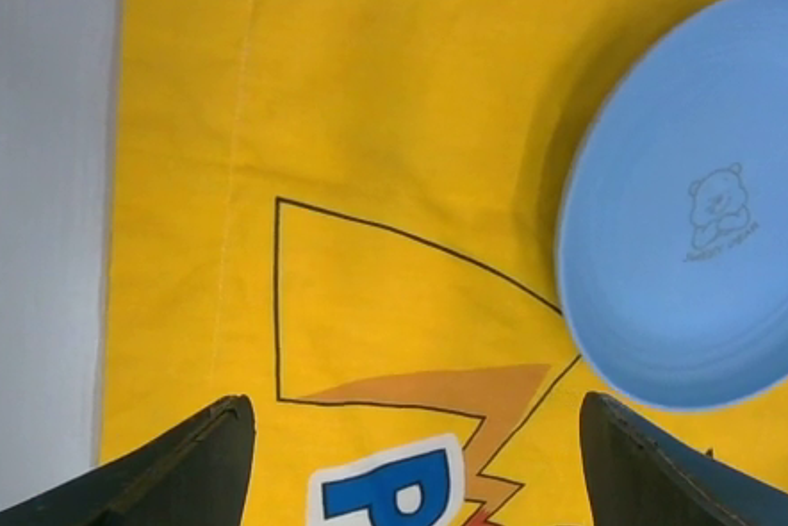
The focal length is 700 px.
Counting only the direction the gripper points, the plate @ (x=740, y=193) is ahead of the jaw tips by 7.4 in.
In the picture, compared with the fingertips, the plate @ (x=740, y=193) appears higher.
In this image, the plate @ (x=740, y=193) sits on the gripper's right.
